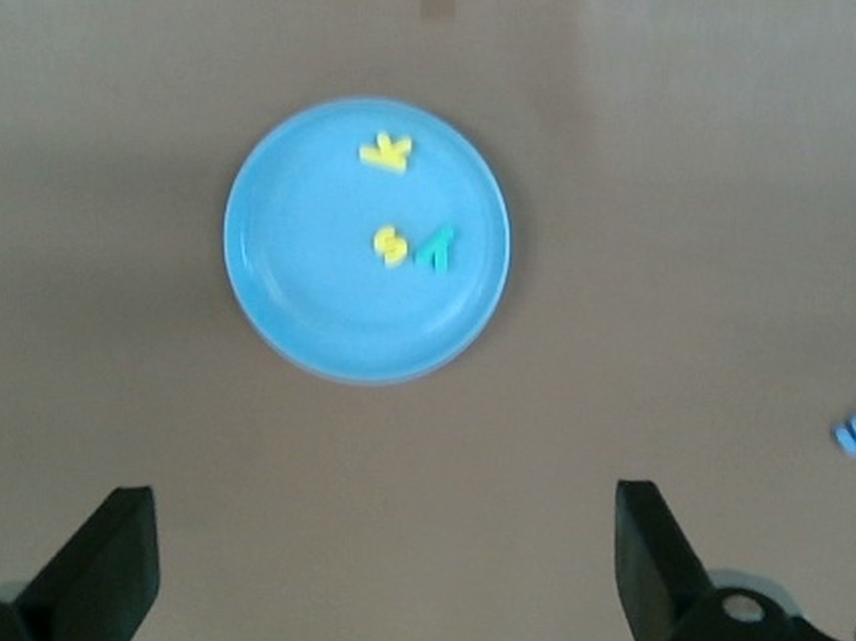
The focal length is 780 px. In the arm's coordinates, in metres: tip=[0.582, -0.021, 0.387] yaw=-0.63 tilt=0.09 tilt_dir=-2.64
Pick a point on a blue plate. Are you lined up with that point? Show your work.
Blue plate: pixel (359, 311)
Where the gripper would land: (447, 197)
Error right in the picture ≈ -0.065 m
Error up in the picture ≈ -0.084 m
Picture right, in the arm's axes = (cos(yaw), sin(yaw)) = (cos(-0.63), sin(-0.63)) = (0.808, -0.589)
Picture up, in the arm's axes = (-sin(yaw), cos(yaw)) = (0.589, 0.808)
Move = error right × picture right + error up × picture up = -0.065 × (0.808, -0.589) + (-0.084) × (0.589, 0.808) = (-0.102, -0.030) m
Target = tip + move = (0.582, -0.021) + (-0.102, -0.030) = (0.480, -0.051) m
Distance to move = √((-0.102)² + (-0.030)²) = 0.106 m
Lined up (within 0.02 m)? 0.106 ≥ 0.02, so no
